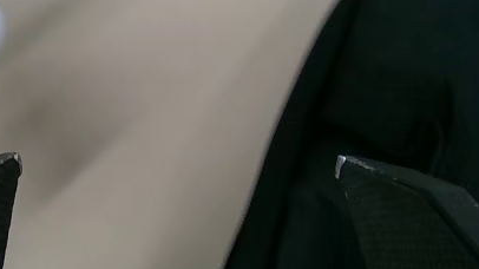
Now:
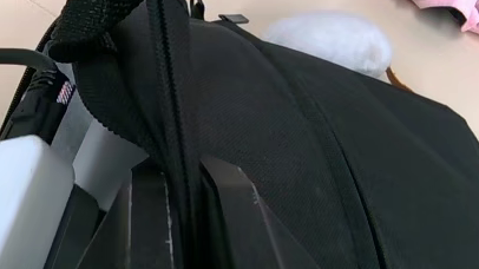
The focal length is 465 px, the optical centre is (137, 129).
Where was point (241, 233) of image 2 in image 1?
on the gripper
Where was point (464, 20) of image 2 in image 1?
out of view
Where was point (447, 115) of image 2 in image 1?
out of view
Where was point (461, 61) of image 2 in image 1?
out of view
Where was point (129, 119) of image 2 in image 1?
on the gripper
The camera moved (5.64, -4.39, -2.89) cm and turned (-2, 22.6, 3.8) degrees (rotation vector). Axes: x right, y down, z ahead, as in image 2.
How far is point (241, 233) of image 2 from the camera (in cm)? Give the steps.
Match in image 1: it moves with the camera, so can't triangulate
Depth by eye ≈ 6.5 cm
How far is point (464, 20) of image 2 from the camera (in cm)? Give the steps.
Match in image 1: out of view, so can't triangulate
Depth by eye ≈ 42.5 cm
